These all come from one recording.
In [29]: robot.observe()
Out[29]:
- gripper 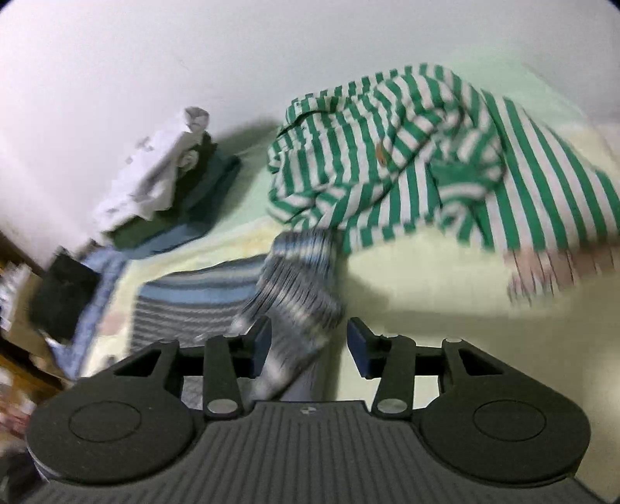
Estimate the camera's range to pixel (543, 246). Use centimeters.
approximately 14.3 centimetres

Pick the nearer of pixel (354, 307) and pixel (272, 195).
pixel (354, 307)

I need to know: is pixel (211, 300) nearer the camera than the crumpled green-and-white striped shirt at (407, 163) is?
no

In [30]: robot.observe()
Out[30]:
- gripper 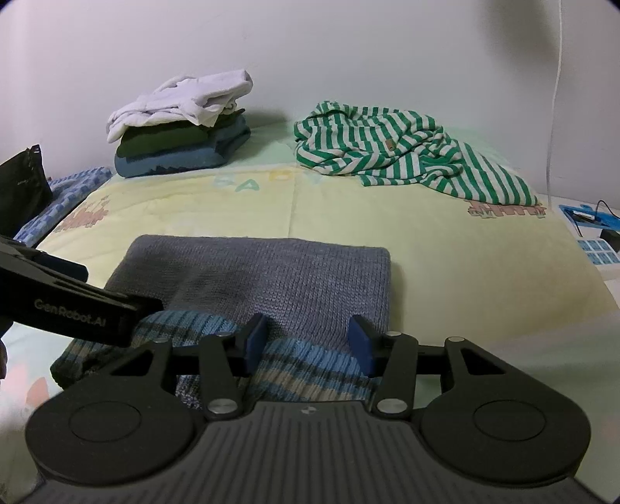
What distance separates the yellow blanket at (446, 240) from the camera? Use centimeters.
approximately 25.8 centimetres

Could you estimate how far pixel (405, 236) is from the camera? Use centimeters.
approximately 26.8 centimetres

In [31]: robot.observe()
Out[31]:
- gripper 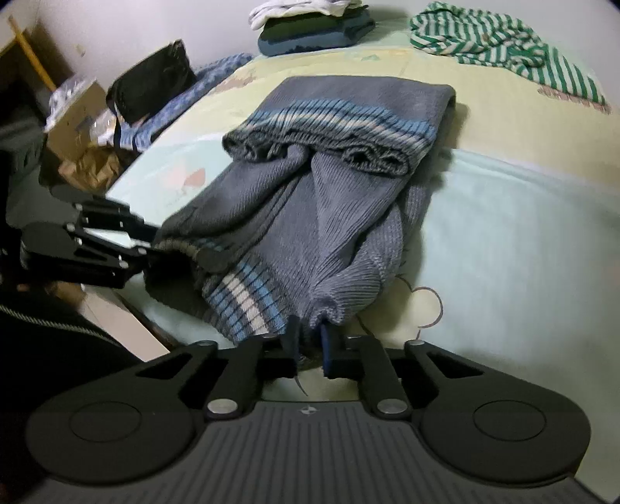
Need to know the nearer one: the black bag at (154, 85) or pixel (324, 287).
pixel (324, 287)

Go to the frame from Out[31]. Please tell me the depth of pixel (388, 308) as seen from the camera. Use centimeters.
approximately 17.3 centimetres

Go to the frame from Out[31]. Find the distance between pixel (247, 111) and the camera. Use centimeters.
approximately 40.4 centimetres

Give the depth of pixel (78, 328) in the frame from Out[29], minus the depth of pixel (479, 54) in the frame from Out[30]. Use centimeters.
12.1 centimetres

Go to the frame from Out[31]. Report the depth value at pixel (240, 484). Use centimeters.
approximately 3.4 centimetres

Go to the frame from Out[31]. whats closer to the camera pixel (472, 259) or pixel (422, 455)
pixel (422, 455)

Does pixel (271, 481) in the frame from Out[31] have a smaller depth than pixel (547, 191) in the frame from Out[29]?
yes

